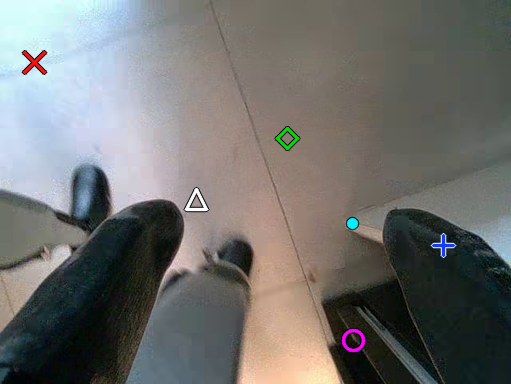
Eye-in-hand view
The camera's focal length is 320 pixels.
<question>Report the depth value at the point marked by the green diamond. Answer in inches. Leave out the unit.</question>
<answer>24.3</answer>
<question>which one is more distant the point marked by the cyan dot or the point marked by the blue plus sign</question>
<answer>point marked by the cyan dot</answer>
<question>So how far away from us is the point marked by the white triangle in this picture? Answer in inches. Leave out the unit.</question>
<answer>24.5</answer>
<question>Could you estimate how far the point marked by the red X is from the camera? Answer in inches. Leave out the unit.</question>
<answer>24.6</answer>
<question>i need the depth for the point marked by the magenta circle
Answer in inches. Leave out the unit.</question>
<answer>22.2</answer>
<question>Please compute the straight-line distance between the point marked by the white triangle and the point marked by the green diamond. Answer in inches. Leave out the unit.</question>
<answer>8.2</answer>
